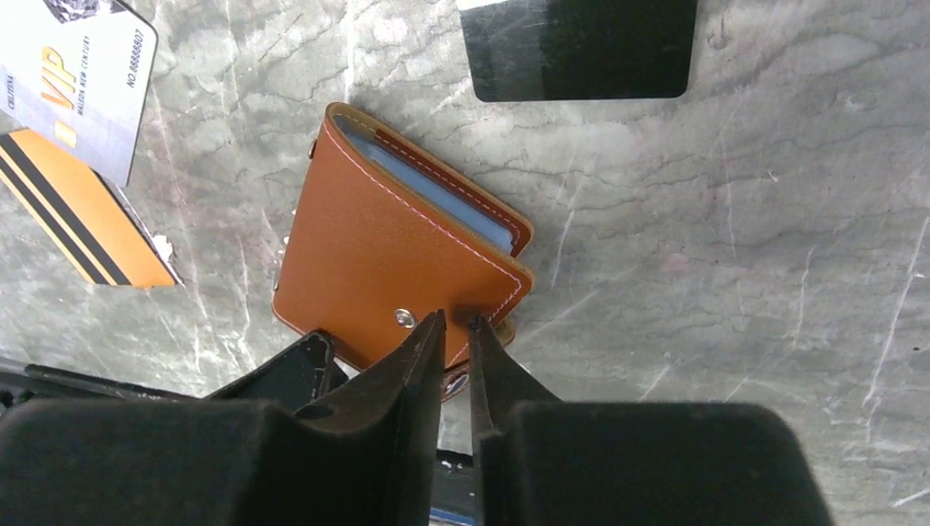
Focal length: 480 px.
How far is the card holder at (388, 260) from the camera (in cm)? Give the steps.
Physical span ≈ 7.5 cm
Edge pixels: (299, 201), (496, 325)
Apparent span = √((496 − 299)² + (325 − 201)²) = 233 px
Distance from the camera = focal length × physical span / apparent span = 480 × 7.5 / 233 = 15.5 cm
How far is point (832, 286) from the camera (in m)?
0.132
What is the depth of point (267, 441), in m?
0.032
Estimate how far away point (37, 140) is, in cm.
20.3
